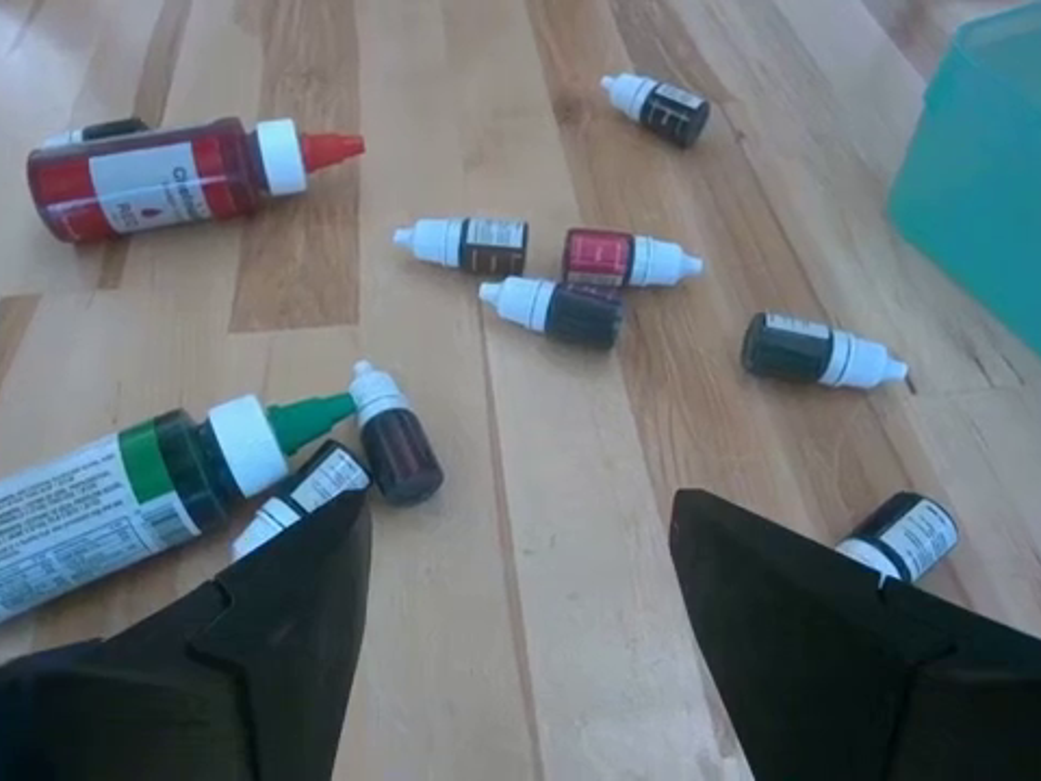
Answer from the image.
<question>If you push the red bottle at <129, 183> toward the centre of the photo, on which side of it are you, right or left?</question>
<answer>left</answer>
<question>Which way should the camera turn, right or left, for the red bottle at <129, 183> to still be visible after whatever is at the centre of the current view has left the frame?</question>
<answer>left</answer>
